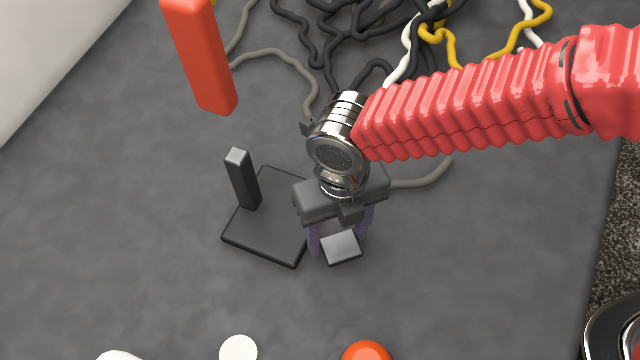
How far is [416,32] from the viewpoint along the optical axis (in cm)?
104.1

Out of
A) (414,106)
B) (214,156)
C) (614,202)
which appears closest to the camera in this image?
(414,106)

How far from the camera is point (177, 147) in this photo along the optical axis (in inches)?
40.49

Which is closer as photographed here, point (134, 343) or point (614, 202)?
point (134, 343)

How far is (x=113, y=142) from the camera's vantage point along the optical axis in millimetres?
1044

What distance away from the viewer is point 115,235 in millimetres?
939

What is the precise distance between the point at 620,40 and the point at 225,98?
0.43 m

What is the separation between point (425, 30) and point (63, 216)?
72.4 centimetres

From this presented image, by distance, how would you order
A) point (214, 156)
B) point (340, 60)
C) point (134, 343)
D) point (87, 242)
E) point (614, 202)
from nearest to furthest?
point (134, 343) < point (87, 242) < point (214, 156) < point (340, 60) < point (614, 202)

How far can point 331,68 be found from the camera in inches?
42.20

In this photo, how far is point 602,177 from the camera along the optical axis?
941 mm

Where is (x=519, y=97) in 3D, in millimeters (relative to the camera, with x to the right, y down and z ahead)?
(166, -69, 464)

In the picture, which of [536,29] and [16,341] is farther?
[536,29]

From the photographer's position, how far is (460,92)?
508 mm

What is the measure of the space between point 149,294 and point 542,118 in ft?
2.15

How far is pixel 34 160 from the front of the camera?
1032mm

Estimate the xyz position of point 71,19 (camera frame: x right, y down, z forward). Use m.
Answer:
(-0.492, -0.318, 1.102)

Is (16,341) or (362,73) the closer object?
(16,341)

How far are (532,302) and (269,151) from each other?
50.5 cm

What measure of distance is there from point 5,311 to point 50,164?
278mm

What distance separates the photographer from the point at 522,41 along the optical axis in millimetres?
1117

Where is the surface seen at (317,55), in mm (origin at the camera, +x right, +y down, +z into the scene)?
(-5, -250, 1116)

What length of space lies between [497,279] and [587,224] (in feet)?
0.60
